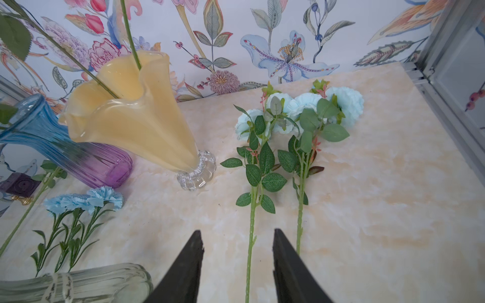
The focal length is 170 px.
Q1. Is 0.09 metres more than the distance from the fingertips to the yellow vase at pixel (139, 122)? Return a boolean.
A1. false

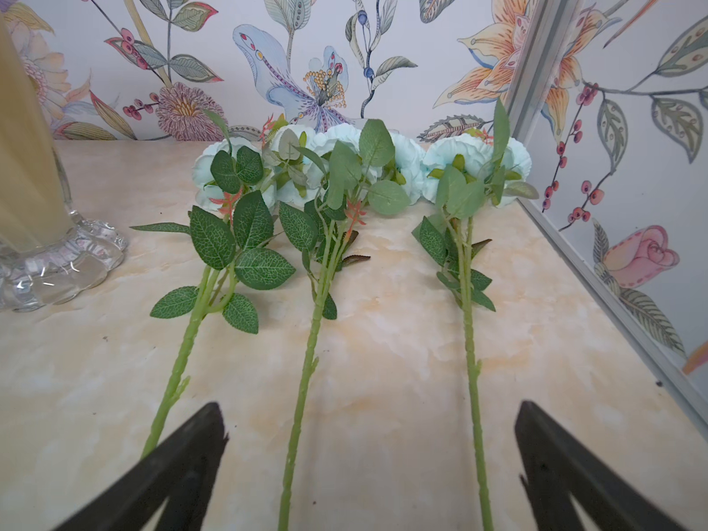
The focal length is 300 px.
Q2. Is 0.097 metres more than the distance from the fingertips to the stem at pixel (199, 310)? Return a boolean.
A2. false

